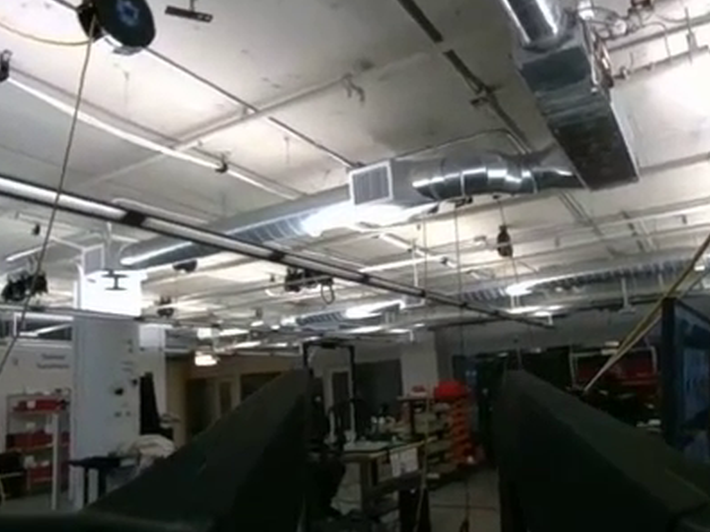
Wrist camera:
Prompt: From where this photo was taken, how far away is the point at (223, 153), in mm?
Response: The depth is 3867 mm.

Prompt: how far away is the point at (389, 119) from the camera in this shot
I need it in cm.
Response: The depth is 358 cm.

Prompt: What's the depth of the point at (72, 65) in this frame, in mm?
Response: Somewhere near 2905 mm.

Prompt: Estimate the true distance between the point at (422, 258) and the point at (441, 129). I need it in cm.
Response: 205 cm or so.

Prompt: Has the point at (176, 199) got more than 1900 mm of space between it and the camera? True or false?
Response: true

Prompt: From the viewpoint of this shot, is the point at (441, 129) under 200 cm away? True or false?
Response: false

